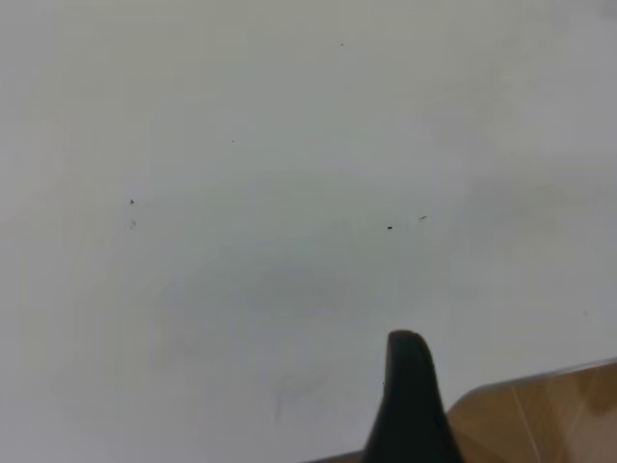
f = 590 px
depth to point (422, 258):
46.3 cm.
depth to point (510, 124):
51.4 cm.
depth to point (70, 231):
48.1 cm.
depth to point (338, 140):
51.3 cm.
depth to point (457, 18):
56.9 cm.
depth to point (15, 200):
49.6 cm.
